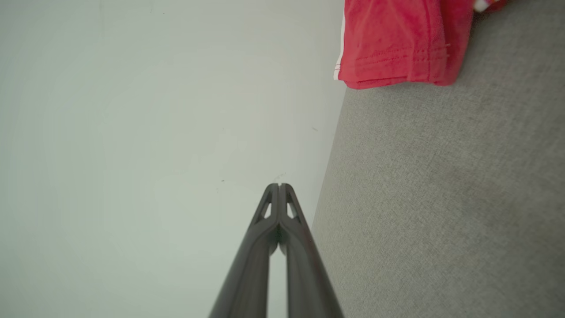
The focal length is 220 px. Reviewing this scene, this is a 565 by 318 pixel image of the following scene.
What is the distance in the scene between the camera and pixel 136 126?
1.356ft

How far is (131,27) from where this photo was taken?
0.377m

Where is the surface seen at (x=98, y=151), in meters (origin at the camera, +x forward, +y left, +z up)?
(0.431, 0.369, 0.012)

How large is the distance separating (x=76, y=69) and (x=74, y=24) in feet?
0.263

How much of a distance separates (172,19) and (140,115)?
7.25 inches

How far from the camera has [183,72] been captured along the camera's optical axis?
0.389 m

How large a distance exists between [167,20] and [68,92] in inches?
9.84

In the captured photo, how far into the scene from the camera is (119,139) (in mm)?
421

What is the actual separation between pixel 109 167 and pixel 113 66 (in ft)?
0.651

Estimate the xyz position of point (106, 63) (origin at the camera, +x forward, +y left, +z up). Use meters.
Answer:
(0.394, 0.325, 0.176)

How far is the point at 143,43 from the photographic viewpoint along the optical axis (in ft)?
1.252

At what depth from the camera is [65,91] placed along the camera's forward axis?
41.2 cm

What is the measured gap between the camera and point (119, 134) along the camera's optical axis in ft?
1.377

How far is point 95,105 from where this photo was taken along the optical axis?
412mm

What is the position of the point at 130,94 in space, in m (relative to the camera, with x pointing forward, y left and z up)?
(0.402, 0.281, 0.118)

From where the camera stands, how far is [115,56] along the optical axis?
39.0 cm

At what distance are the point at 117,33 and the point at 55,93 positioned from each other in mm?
185

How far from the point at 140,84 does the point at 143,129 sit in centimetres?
8.3
